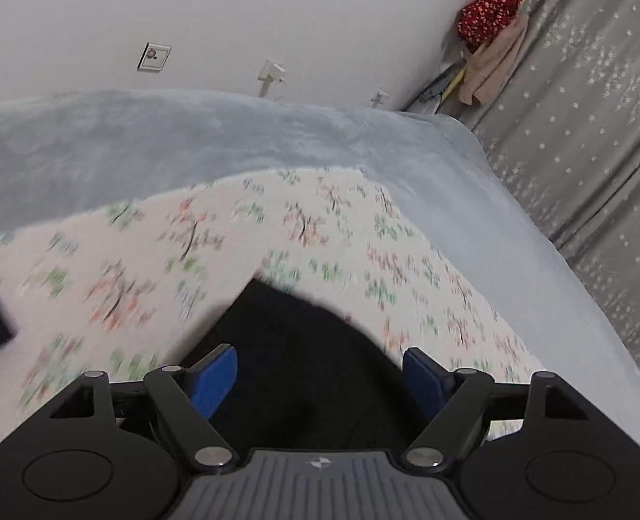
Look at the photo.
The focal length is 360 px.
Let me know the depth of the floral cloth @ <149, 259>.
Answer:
23.2 centimeters
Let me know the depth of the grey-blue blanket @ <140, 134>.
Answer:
29.8 centimeters
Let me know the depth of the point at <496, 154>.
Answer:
179.4 centimeters
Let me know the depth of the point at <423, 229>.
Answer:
48.9 centimeters
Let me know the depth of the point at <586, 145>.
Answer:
146.0 centimeters
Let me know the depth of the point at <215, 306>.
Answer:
23.8 centimeters
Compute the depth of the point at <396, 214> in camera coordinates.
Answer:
47.1 centimeters
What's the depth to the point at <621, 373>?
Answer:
66.2 centimeters
